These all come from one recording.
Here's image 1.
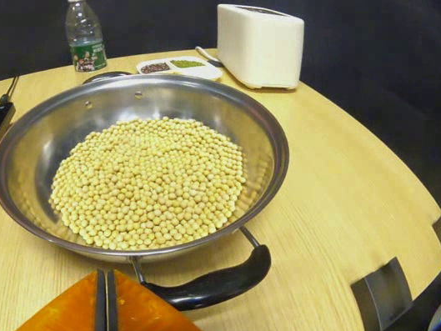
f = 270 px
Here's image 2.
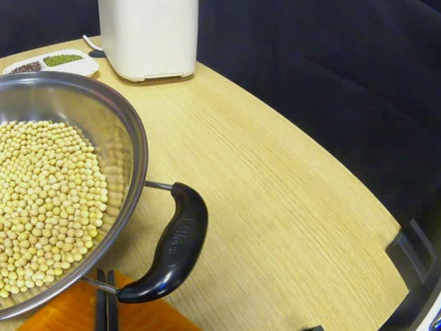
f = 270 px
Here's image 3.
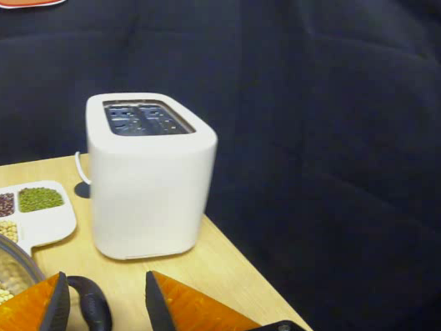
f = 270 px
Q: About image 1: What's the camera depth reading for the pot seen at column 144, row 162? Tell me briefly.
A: 10.0 inches from the camera.
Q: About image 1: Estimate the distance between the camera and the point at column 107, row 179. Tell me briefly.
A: That's 9.0 inches.
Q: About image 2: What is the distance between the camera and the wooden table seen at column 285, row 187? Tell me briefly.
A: The depth is 9.9 inches.
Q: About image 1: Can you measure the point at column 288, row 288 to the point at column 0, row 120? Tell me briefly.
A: Estimated: 15.1 inches.
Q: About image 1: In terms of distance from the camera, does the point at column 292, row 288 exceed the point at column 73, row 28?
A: Nope.
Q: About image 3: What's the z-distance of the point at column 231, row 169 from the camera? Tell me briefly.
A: The point at column 231, row 169 sits about 29.9 inches away.
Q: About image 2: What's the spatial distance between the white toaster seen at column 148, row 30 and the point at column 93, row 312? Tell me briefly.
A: Best guess: 13.0 inches.
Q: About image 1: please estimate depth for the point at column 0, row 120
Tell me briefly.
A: 9.8 inches or so.
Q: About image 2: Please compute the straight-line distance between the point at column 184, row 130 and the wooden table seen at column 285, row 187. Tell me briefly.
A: The distance is about 4.9 inches.
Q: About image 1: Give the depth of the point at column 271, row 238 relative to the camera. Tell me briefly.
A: The point at column 271, row 238 sits about 8.8 inches away.
